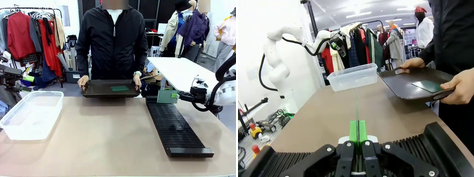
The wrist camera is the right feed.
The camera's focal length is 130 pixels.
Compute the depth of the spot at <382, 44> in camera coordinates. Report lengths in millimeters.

About 3139 mm from the camera.

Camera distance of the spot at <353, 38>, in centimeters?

Estimated at 185.2 cm.

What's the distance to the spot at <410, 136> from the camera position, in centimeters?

Close to 30.7 cm.

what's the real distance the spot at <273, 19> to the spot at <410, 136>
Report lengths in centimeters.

approx 241.9 cm

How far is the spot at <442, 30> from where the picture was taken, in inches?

15.8 in, roughly.

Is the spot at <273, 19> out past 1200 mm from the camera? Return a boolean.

True

